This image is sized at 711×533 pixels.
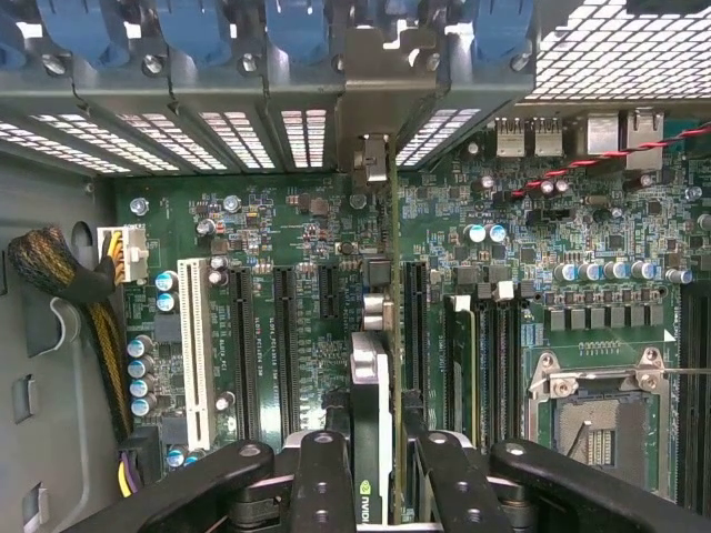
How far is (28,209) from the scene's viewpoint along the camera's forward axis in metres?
0.15

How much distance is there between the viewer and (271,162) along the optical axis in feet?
0.58

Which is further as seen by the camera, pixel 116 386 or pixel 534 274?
pixel 534 274

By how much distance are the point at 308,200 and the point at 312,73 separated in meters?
0.11

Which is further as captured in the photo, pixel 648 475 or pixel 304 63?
pixel 648 475

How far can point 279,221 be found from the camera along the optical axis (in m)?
0.20

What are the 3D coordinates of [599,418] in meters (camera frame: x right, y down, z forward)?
(0.125, 0.075, 0.221)

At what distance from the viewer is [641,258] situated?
0.722ft

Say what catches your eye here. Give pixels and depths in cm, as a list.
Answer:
- gpu (372,372): 13.6 cm
- green motherboard (279,222): 20.5 cm

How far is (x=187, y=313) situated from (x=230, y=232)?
0.137 ft

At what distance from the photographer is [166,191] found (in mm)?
200

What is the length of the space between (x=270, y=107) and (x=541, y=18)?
68 millimetres

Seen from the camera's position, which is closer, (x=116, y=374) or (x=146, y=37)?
(x=146, y=37)

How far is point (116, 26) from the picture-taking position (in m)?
0.09

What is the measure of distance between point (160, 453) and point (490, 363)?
0.16 m

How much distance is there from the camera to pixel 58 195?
0.544 ft

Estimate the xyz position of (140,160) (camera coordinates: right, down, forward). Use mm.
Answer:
(-80, -42, 163)

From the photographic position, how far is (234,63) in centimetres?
9.4
